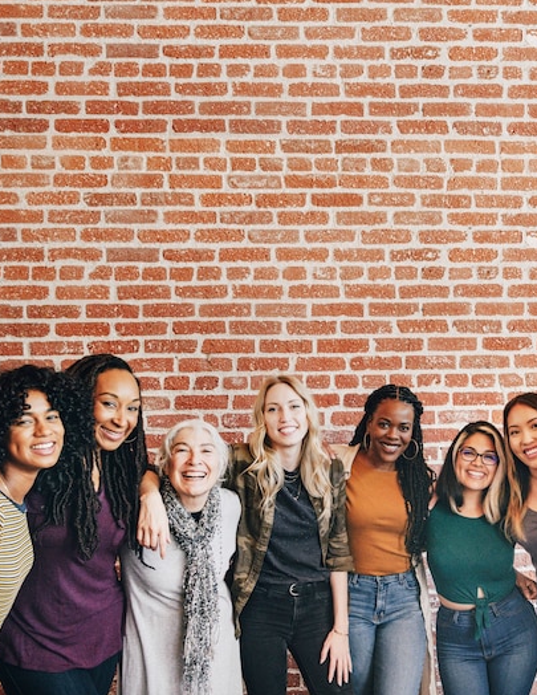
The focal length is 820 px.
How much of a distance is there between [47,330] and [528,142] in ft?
7.24

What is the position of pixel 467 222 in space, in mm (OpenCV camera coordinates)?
(854, -538, 3550)

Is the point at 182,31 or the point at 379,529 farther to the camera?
the point at 182,31

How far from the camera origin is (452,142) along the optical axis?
3562 mm

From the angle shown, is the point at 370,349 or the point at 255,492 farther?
the point at 370,349

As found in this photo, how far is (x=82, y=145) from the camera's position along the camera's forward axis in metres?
3.45

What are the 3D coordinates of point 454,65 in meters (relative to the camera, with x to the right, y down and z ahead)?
(0.80, -1.22, 3.58)

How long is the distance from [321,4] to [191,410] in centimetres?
182

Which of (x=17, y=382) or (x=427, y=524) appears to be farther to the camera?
(x=427, y=524)

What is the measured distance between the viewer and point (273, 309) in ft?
11.4

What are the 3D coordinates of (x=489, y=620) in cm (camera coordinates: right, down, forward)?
(78, 96, 289)

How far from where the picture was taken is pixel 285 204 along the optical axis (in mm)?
3495

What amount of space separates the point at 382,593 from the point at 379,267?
4.47 ft

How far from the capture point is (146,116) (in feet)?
11.4

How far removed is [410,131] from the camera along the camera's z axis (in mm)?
3549

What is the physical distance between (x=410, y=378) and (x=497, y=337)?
421 mm

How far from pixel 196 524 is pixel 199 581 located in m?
0.19

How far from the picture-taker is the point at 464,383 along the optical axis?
11.5ft

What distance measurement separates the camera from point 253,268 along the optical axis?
11.4 feet

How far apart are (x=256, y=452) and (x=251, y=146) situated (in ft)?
4.51

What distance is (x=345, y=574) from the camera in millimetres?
2842
